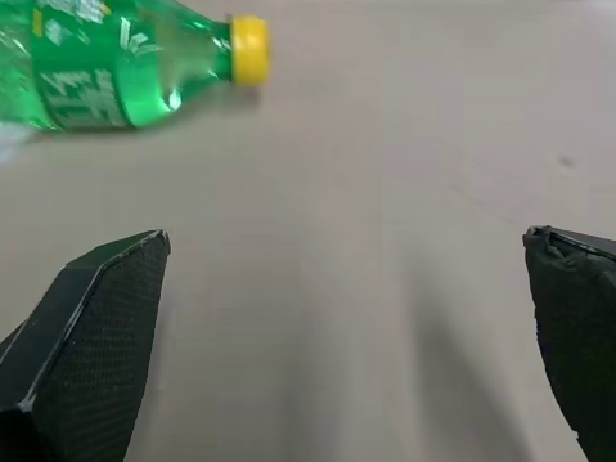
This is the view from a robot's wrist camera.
What's the camera-distance offset of the surface at column 539, row 5 beyond the surface at column 317, row 333?
A. 229 millimetres
B. 459 millimetres
C. 921 millimetres
D. 1846 millimetres
A
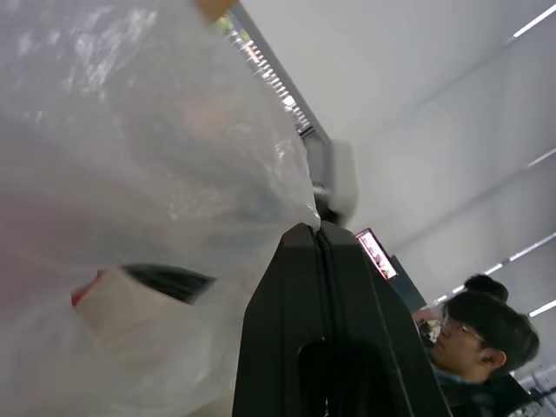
What's the camera-distance offset of the surface at column 450, row 334 beyond the surface at column 212, row 217?
A. 1834 millimetres
B. 795 millimetres
C. 1207 millimetres
D. 2786 millimetres
B
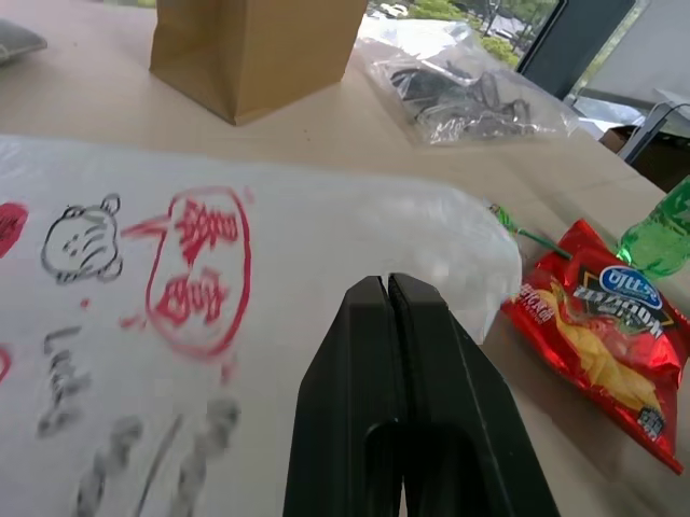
What's the camera-distance offset of the surface at column 469, row 129 beyond the surface at column 452, row 357?
A. 1245 millimetres
B. 414 millimetres
C. 718 millimetres
D. 2160 millimetres
B
